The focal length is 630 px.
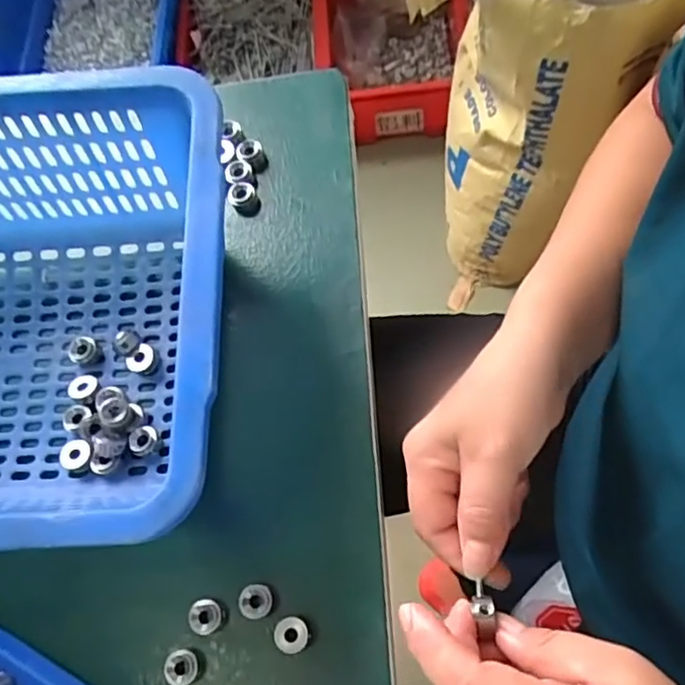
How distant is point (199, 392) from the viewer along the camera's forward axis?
0.310 meters

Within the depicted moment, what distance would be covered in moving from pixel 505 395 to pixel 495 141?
0.805 metres

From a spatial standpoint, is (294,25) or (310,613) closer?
(310,613)

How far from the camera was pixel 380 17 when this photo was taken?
4.888 feet

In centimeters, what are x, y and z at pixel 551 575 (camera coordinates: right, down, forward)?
(19.8, 22.1, 56.4)

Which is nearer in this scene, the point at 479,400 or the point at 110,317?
the point at 479,400

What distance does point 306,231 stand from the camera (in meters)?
0.460

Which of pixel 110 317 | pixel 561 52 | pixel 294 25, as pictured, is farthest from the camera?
pixel 294 25

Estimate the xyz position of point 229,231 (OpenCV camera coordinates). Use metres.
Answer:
(-0.081, -0.079, 0.474)

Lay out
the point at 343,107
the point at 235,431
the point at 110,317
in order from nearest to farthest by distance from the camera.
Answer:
the point at 235,431, the point at 110,317, the point at 343,107

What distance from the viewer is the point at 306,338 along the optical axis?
17.02 inches

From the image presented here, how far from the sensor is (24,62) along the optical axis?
1.544m

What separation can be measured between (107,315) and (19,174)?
4.10 inches

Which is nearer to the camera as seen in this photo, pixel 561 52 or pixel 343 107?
pixel 343 107

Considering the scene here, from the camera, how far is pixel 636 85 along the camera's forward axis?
2.772ft

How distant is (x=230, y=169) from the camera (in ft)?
1.603

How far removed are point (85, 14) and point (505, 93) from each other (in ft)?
3.976

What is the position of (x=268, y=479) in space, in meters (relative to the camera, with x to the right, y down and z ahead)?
(-0.048, 0.091, 0.408)

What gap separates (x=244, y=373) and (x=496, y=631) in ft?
0.769

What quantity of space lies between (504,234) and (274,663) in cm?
92.4

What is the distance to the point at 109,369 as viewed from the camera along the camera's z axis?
0.447 m

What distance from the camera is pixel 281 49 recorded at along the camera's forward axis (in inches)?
57.00
